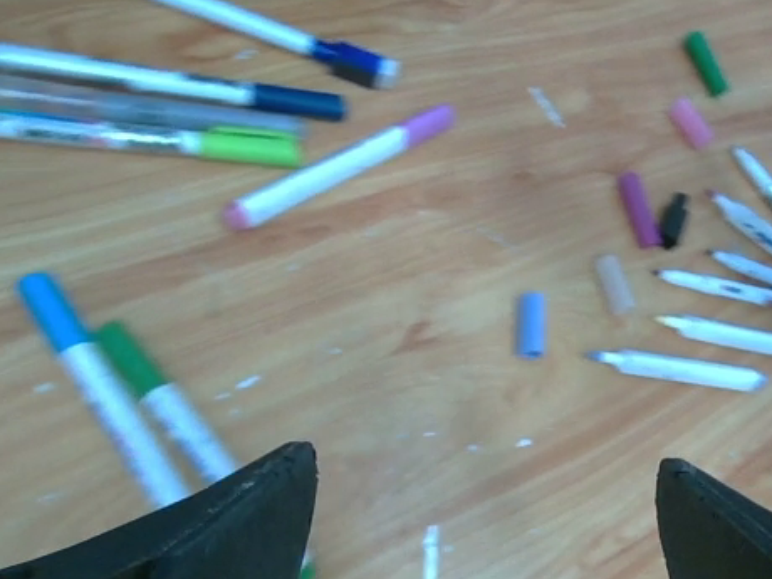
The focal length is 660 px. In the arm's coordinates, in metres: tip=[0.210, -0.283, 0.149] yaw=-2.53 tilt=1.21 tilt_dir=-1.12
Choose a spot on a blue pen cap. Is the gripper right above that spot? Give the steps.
Blue pen cap: at (46, 301)
Where the gripper would land: (356, 520)
Offset right in the picture ≈ -0.122 m
Offset up in the picture ≈ 0.068 m
Picture right, in the arm's axes = (cos(yaw), sin(yaw)) = (cos(-2.53), sin(-2.53)) = (-0.819, -0.574)
Picture up, in the arm's axes = (-sin(yaw), cos(yaw)) = (0.574, -0.819)
Move = offset right × picture right + offset up × picture up = -0.122 × (-0.819, -0.574) + 0.068 × (0.574, -0.819) = (0.139, 0.014) m
Goal = tip + move = (0.210, -0.283) + (0.139, 0.014) = (0.349, -0.269) m
Distance to move = √(0.139² + 0.014²) = 0.140 m
Lined up (within 0.02 m)? 0.140 ≥ 0.02, so no
